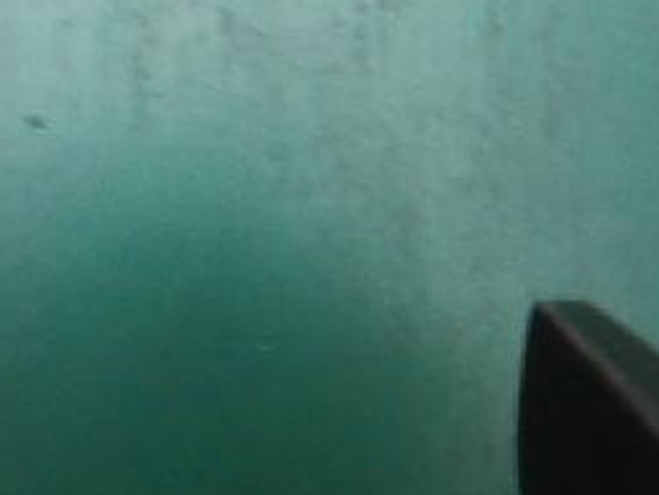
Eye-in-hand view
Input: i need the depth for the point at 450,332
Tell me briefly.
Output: Around 31.5 centimeters.
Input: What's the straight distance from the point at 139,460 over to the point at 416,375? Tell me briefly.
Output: Straight line: 8.4 centimeters.
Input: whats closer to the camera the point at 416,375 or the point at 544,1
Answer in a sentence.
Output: That would be the point at 416,375.
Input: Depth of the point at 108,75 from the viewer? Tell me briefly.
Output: Approximately 24.3 centimeters.
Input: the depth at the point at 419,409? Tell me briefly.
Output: 30.3 centimeters from the camera.
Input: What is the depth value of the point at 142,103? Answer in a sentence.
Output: I'd estimate 24.9 centimeters.
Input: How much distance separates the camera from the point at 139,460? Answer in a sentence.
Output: The point at 139,460 sits about 24.1 centimeters away.
